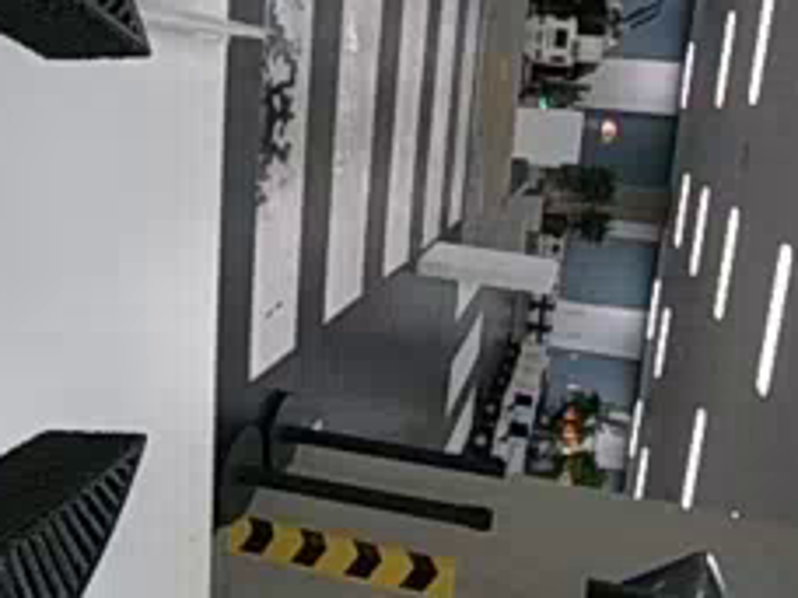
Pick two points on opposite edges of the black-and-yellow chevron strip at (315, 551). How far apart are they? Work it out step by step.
True size ≈ 75.1 cm
Edge pixels: (234, 535), (453, 580)
Size in the image = √((453 - 234)² + (580 - 535)²) = 224 px
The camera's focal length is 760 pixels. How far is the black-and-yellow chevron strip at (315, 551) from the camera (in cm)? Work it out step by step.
Depth = focal length · true size / size in the image = 760 · 75.1 / 224 = 254.8 cm
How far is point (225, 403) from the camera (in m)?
2.471
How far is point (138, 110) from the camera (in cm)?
54.0
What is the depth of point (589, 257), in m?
14.123
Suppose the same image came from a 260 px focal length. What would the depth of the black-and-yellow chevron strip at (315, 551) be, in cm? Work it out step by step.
Depth = focal length · true size / size in the image = 260 · 75.1 / 224 = 87.2 cm
